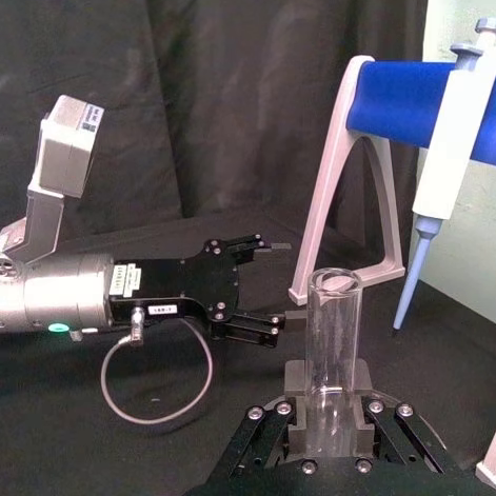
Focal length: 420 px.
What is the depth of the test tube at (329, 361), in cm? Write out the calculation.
Real size ~ 1.6 cm
Endpoints: (305, 361), (354, 363)
Size in the image = sqrt((354 - 305)**2 + (363 - 361)**2) = 49 px
Depth = focal length * real size / size in the image = 420 * 1.6 / 49 = 13.7 cm
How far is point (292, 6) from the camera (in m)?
0.70
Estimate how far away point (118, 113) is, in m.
0.63
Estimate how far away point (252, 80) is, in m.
0.72
